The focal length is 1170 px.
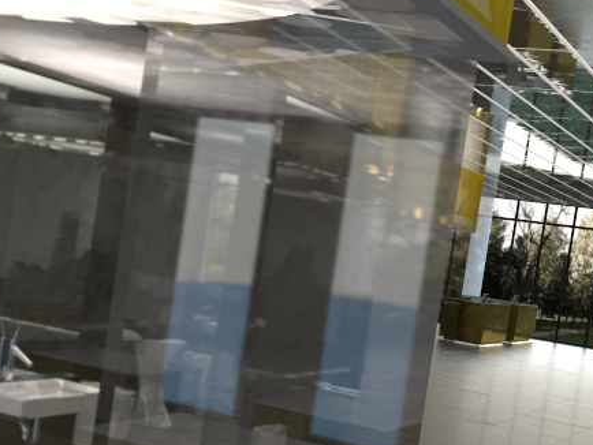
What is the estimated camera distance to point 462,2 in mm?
5972

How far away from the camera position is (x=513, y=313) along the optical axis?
4670cm

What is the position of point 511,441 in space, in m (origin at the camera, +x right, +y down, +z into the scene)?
(3.40, 3.54, 19.21)

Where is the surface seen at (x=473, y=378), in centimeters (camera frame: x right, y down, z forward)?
(424, 384, 2912)

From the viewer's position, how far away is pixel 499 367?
1325 inches

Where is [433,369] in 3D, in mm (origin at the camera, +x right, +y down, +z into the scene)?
(3402, 3733, 30031)

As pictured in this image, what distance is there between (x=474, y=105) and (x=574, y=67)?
5726 mm

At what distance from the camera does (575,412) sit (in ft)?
82.1

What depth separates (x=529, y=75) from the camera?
1983cm

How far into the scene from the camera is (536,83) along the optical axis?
20584 millimetres

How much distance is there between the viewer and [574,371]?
3646 cm

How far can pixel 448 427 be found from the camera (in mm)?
19631

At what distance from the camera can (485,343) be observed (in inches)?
1701
